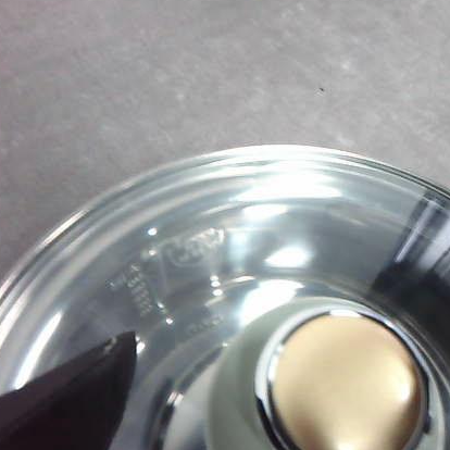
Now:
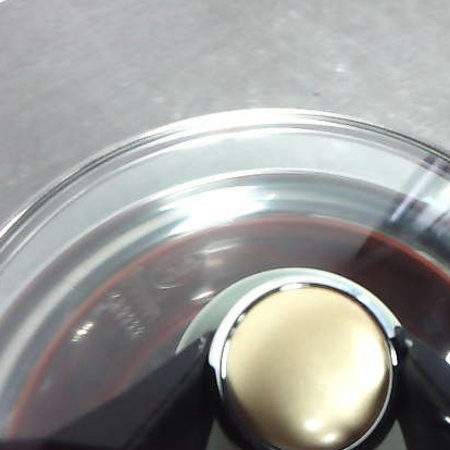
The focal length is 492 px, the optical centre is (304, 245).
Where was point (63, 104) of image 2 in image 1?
[60, 74]
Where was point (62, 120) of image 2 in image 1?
[58, 90]
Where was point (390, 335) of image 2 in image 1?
moved
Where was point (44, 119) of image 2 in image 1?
[38, 87]
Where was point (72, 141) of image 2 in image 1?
[68, 113]
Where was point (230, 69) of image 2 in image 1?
[236, 55]
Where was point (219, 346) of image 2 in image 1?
moved
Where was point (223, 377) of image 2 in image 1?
moved
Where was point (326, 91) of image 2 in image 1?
[332, 87]
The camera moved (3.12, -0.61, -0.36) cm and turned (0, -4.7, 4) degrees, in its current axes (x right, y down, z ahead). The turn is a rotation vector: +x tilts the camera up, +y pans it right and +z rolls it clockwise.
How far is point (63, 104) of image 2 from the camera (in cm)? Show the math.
In image 1: (60, 74)
Lens distortion: small
With the camera's turn undone = (60, 74) rotated by (0, 4.7, -4) degrees = (98, 96)
Parallax in x = 98 - 63 = 35 px
Pixels from centre = 98 - 304 = -206 px
Depth = (focal length · move right - pixels from centre · move ahead) / parallax = (492 · 3.12 - (-206) · (-0.36)) / 35 = (1535.04 - 74.16) / 35 = 1460.88 / 35 = 41.7 cm
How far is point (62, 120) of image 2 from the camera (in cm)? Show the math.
In image 1: (58, 90)
Lens distortion: small
With the camera's turn undone = (58, 90) rotated by (0, 4.7, -4) degrees = (97, 111)
Parallax in x = 97 - 62 = 35 px
Pixels from centre = 97 - 304 = -207 px
Depth = (focal length · move right - pixels from centre · move ahead) / parallax = (492 · 3.12 - (-207) · (-0.36)) / 35 = (1535.04 - 74.52) / 35 = 1460.52 / 35 = 41.7 cm
